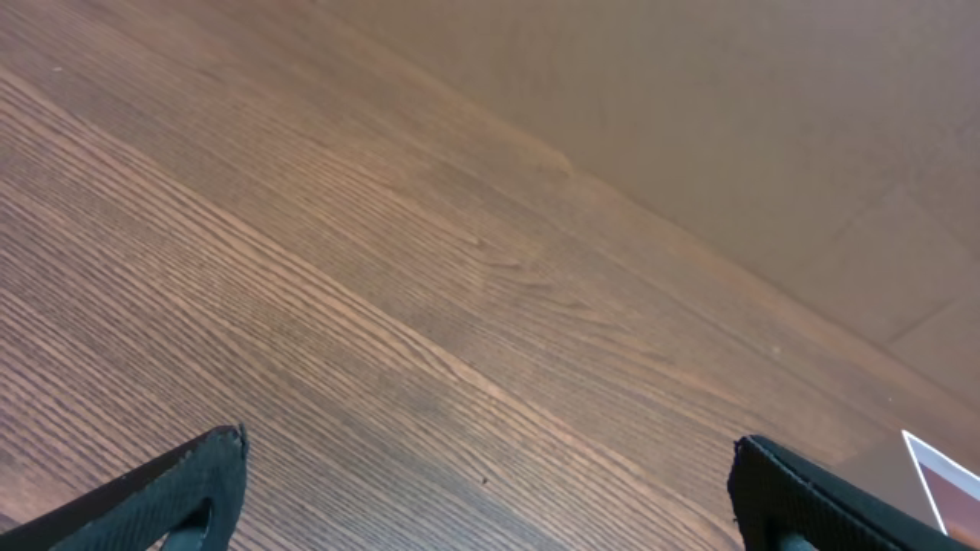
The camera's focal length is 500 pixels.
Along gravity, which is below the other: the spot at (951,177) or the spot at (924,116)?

The spot at (951,177)

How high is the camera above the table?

Roughly 23.4 cm

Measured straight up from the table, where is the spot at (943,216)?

Roughly 15.5 cm

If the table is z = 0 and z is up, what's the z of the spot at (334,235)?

Roughly 0.0 cm

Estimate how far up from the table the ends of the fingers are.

Roughly 15.2 cm

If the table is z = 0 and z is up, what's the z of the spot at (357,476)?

Roughly 0.0 cm

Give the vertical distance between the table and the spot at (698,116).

Roughly 11.4 cm

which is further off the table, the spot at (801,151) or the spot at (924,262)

The spot at (801,151)

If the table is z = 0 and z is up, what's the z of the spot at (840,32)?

Roughly 23.8 cm

